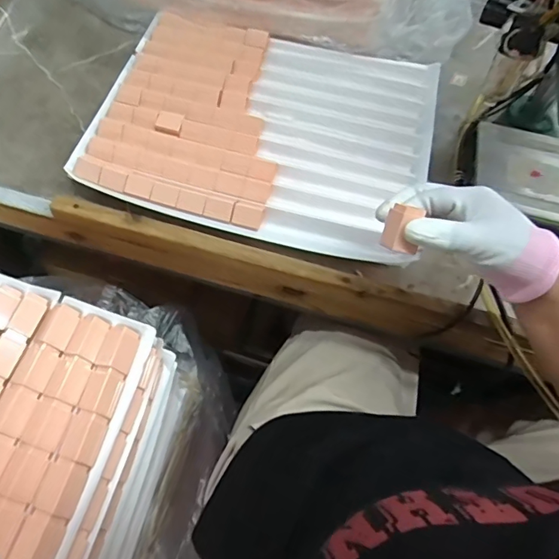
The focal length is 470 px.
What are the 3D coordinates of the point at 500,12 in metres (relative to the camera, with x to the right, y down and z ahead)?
(0.237, -0.292, 0.521)

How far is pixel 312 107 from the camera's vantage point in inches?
22.91

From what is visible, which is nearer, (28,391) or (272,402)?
(28,391)

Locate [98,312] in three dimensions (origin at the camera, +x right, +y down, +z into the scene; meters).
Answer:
(-0.166, 0.029, 0.418)

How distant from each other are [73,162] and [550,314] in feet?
1.551

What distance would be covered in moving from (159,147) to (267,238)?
0.536 feet

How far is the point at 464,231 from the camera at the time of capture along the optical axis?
0.378 m

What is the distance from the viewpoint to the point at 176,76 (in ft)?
1.829

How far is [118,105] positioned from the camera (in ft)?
1.743

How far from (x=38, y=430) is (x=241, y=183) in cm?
30.5

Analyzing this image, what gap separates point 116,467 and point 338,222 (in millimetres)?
317

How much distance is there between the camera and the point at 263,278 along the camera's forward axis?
1.691ft

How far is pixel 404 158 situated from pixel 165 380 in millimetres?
367

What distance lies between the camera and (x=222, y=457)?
0.527m

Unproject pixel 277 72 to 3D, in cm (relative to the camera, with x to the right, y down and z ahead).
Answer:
(-0.4, -27.2, 60.0)

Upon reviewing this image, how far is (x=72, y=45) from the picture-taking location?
62.4 centimetres

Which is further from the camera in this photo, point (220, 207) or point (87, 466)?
point (220, 207)

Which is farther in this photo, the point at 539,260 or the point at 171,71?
the point at 171,71

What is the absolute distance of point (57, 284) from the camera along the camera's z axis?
2.113 feet

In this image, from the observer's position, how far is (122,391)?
0.400m

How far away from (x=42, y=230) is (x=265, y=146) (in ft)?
0.934

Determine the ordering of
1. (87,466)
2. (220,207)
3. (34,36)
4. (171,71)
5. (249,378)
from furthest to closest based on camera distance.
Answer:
(249,378) → (34,36) → (171,71) → (220,207) → (87,466)

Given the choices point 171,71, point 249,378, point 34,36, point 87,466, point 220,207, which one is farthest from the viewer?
point 249,378
